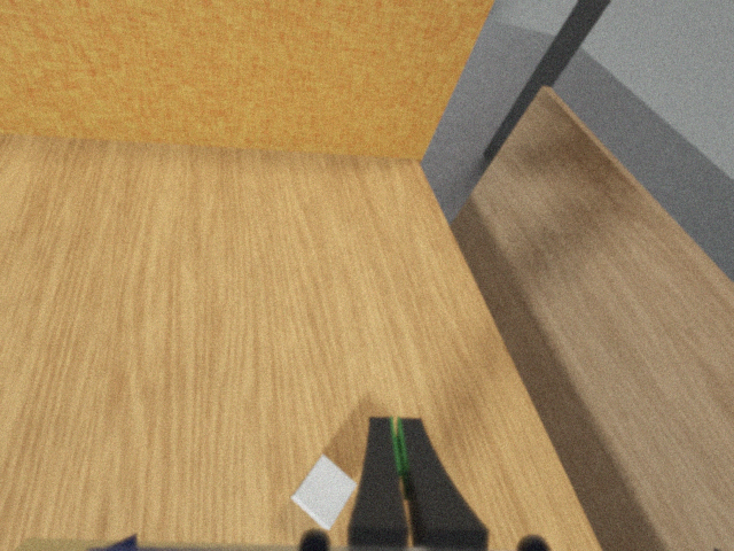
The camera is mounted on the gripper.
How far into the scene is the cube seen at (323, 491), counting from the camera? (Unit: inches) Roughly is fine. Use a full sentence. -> In camera coordinates, the cube seen at (323, 491) has a depth of 12 inches.
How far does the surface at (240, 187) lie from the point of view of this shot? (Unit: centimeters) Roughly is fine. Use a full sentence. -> The z-distance from the camera to the surface at (240, 187) is 54 centimeters.
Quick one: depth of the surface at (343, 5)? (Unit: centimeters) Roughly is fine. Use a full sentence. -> The camera sees the surface at (343, 5) at a depth of 45 centimeters.
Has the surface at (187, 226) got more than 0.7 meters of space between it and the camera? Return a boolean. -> False
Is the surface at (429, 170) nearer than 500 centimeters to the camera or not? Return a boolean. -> True
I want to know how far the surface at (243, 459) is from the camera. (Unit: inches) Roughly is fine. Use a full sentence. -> Looking through the camera, the surface at (243, 459) is about 13 inches away.
